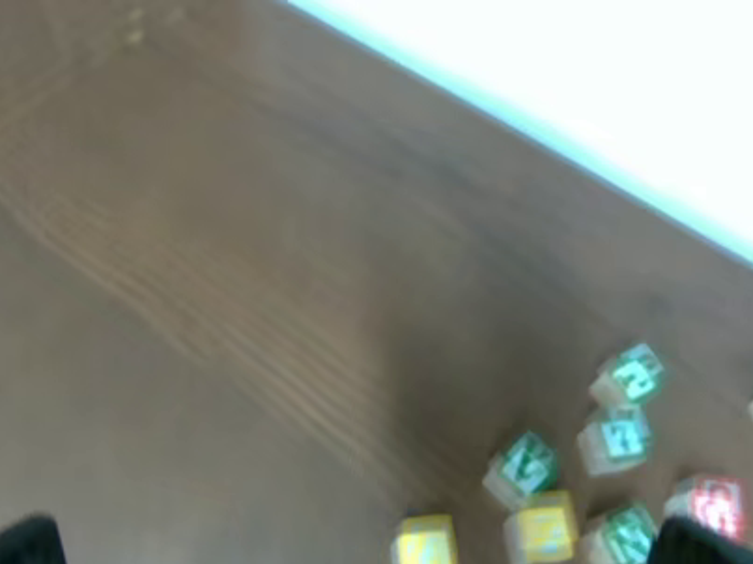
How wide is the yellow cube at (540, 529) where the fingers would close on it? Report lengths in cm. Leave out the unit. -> 4.1
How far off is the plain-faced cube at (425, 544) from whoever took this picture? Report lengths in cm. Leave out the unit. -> 35.9
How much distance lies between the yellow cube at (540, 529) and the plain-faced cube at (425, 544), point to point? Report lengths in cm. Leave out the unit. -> 7.3
